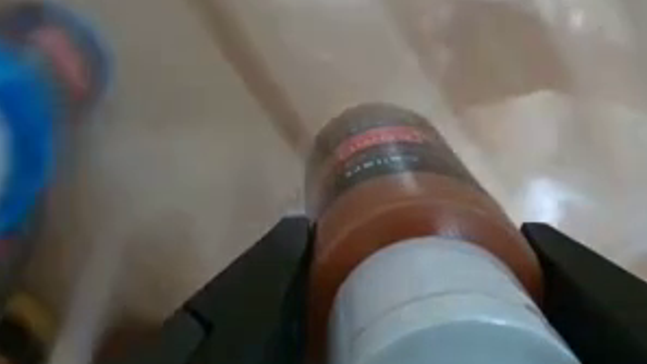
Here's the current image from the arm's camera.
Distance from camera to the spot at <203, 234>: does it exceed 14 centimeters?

yes

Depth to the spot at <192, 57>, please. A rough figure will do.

about 19 centimeters

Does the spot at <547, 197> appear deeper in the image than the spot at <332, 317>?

yes

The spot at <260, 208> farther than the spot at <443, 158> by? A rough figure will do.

about 9 centimeters

